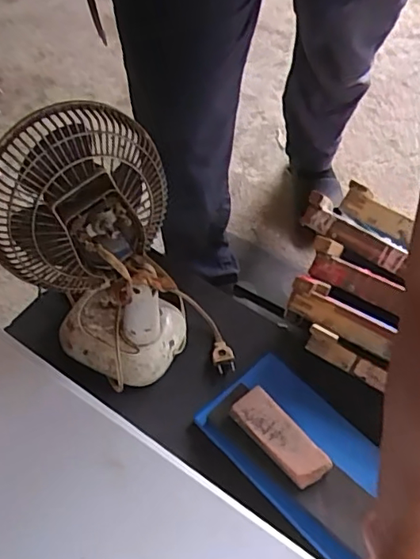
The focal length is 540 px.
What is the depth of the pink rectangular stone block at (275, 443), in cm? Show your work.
Opposite edges: (240, 397), (320, 480)
Actual size ~ 14.6 cm
Size in pixels = sqrt((320 - 240)**2 + (480 - 397)**2) = 115 px
Distance from the camera = focal length * actual size / size in pixels = 540 * 14.6 / 115 = 68.6 cm
